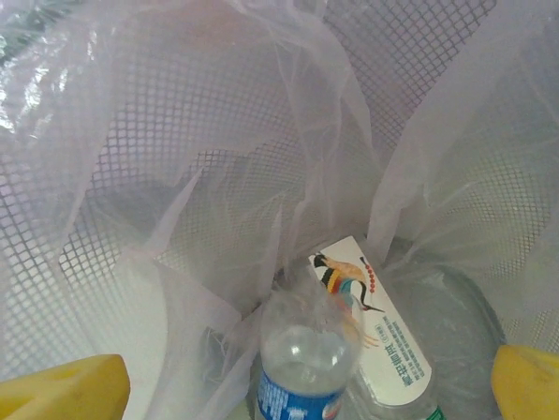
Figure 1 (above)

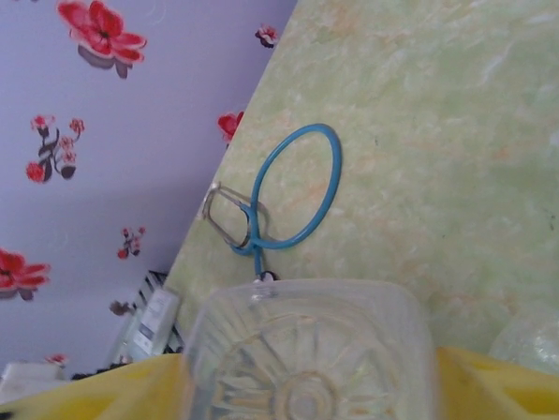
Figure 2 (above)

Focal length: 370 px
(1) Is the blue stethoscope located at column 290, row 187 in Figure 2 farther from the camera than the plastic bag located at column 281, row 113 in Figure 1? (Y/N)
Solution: Y
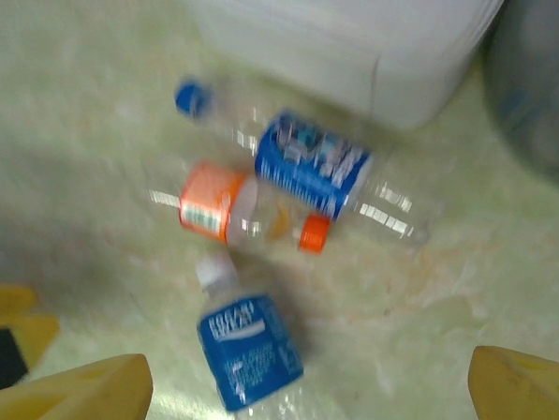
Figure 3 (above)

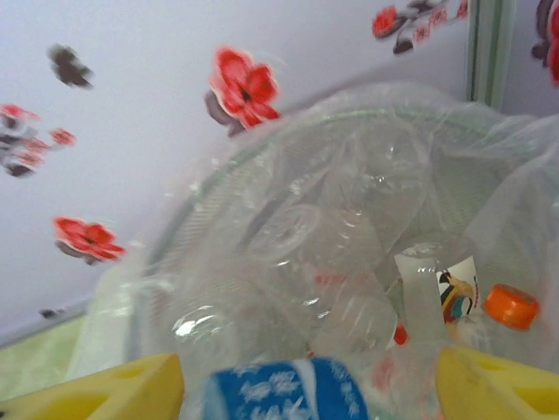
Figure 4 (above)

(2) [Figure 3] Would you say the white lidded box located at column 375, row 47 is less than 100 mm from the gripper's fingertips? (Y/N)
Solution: N
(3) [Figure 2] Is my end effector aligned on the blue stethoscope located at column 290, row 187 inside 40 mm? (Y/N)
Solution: N
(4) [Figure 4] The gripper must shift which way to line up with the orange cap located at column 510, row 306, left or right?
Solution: right
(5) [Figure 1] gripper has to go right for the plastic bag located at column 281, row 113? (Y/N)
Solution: N
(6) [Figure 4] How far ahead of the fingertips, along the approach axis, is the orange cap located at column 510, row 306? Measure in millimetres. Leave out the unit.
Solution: 124
